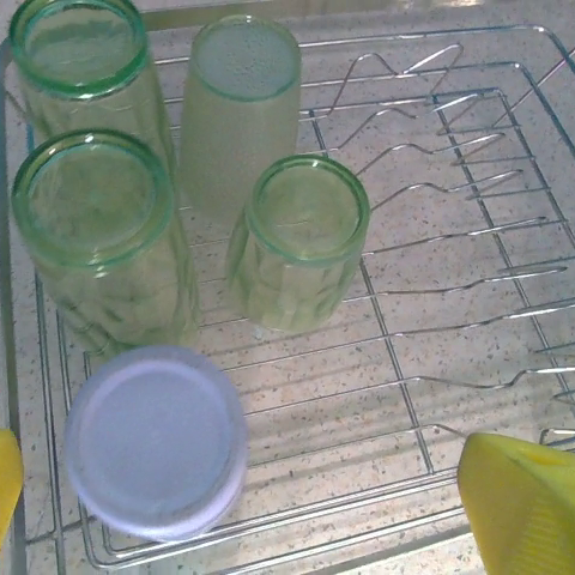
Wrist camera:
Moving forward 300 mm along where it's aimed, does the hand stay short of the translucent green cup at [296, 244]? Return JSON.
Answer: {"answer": false}
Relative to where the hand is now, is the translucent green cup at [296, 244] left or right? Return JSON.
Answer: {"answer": "right"}
